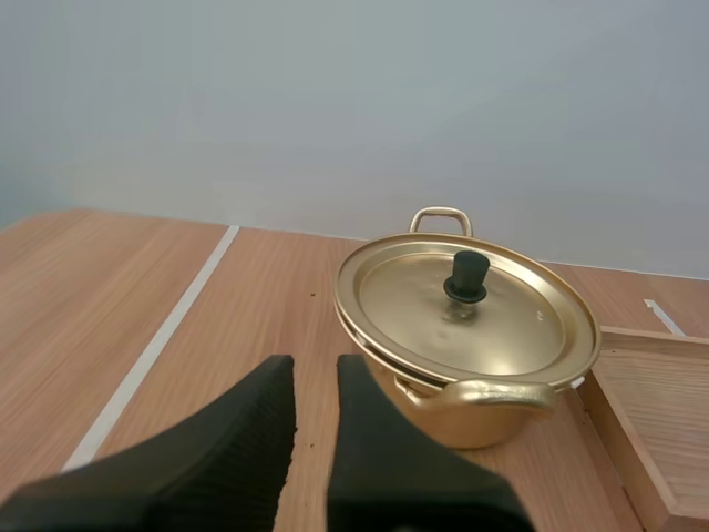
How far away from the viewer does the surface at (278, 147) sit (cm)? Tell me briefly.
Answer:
The distance from the camera to the surface at (278, 147) is 44.3 cm.
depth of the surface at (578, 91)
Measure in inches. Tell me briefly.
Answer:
The distance between the lens and the surface at (578, 91) is 15.6 in.
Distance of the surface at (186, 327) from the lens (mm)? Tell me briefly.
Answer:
The range from the camera to the surface at (186, 327) is 336 mm.
